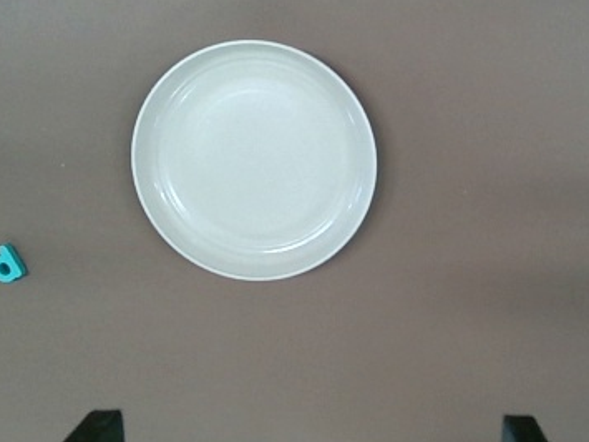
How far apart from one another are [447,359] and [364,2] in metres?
0.323

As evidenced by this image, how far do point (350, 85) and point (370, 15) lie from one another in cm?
5.8

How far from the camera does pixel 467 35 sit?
19.81 inches

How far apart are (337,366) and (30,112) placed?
1.142ft

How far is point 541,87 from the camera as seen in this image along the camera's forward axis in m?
0.507

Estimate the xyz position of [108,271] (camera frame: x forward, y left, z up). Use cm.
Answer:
(59.7, 16.5, -4.5)

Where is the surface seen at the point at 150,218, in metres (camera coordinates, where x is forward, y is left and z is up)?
(0.553, 0.119, 0.003)

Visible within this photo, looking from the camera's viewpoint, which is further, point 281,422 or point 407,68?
point 281,422

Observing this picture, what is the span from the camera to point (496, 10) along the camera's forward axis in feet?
1.624

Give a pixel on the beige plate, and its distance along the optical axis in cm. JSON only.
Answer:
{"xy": [254, 158], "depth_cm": 54.8}

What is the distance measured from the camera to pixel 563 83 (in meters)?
0.504

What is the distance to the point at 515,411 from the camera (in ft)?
1.933

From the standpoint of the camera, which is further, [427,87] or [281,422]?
[281,422]

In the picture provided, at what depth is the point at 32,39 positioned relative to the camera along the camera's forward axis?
1.789 ft

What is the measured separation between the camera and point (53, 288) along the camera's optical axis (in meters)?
0.608

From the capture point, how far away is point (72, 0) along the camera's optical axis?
533mm

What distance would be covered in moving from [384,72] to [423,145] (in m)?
0.070

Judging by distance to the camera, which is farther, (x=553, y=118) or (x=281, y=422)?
(x=281, y=422)
